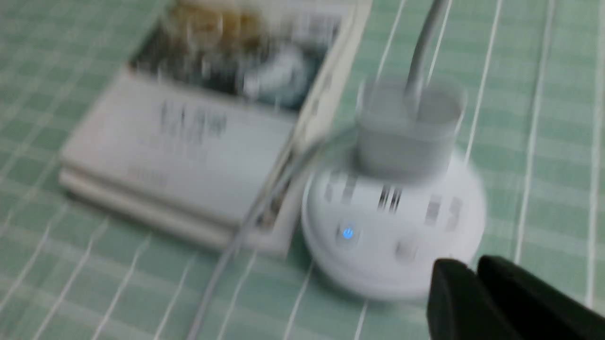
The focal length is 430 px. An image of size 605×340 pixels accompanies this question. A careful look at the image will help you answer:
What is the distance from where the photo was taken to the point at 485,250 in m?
0.319

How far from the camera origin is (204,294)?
314 millimetres

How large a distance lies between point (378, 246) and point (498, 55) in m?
0.234

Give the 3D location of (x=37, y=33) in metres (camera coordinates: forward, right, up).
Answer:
(0.514, -0.328, 0.173)

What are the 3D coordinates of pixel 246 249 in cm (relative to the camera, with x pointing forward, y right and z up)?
(34.4, -5.2, -5.8)

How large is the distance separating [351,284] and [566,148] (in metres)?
0.212

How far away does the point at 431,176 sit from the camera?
32.1 centimetres

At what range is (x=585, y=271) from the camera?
30.2 centimetres

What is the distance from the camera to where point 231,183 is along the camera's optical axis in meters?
0.337

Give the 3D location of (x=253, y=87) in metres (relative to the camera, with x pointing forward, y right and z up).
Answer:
(0.385, -0.052, 0.082)

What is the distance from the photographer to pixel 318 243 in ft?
1.025

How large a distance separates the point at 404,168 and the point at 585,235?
0.140 meters

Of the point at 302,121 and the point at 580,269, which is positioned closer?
the point at 580,269

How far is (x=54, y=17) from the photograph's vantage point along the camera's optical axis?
20.72 inches

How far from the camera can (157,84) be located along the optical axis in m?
0.401

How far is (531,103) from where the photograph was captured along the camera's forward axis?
377 mm

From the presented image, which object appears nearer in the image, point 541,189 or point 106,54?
point 541,189

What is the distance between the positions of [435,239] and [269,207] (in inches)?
5.35

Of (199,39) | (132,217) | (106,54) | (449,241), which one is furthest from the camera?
(106,54)

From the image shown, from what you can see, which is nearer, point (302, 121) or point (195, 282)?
point (195, 282)

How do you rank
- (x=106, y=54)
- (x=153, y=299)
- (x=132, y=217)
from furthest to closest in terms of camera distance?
(x=106, y=54), (x=132, y=217), (x=153, y=299)

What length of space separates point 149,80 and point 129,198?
0.119 m

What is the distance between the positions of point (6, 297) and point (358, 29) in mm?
399
